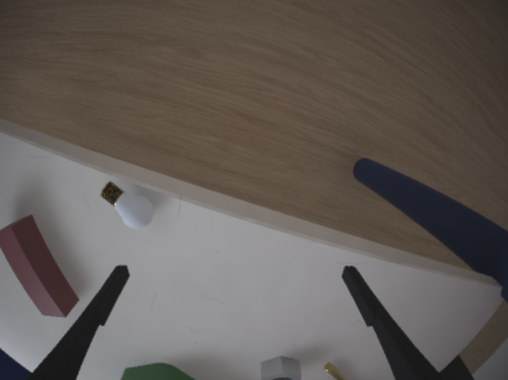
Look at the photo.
how far to strafe and how far to raise or lower to aim at the bulb
Answer:
Left 0.061 m, up 0.013 m
Determine the left-right offset of the nut from the fingertips.
Answer:
Right 0.040 m
Please estimate how far the block at column 36, row 267 lies ahead of the gripper tips along its pointing axis.
Answer:
0.038 m
do i go right to grab the drill bit?
Answer:
Yes
My fingers vs the block at column 36, row 267: how far apart, left to right?
Answer:
Left 0.169 m
For alignment with the spot at pixel column 175, row 298, would you move the gripper left or right?
Answer:
Left
how far ahead of the gripper tips is the drill bit along its axis
Answer:
0.032 m
